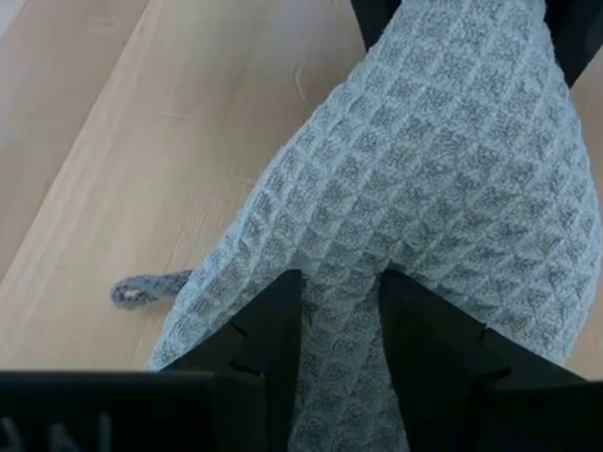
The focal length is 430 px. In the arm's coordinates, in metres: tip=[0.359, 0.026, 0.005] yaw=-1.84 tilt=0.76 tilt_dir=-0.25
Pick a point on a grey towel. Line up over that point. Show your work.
Grey towel: at (427, 181)
Spot straight below the gripper: (343, 293)
Gap right in the picture ≈ 0.019 m
Gap up in the picture ≈ 0.021 m
Picture right, in the arm's axes = (cos(yaw), sin(yaw)) = (cos(-1.84), sin(-1.84)) = (-0.266, -0.964)
Picture up, in the arm's axes = (-sin(yaw), cos(yaw)) = (0.964, -0.266)
Move = gap right × picture right + gap up × picture up = 0.019 × (-0.266, -0.964) + 0.021 × (0.964, -0.266) = (0.015, -0.024) m
Goal = tip + move = (0.359, 0.026) + (0.015, -0.024) = (0.374, 0.002) m
Distance to move = √(0.015² + (-0.024)²) = 0.028 m
Lined up to begin with (within 0.02 m)? 0.028 ≥ 0.02, so no
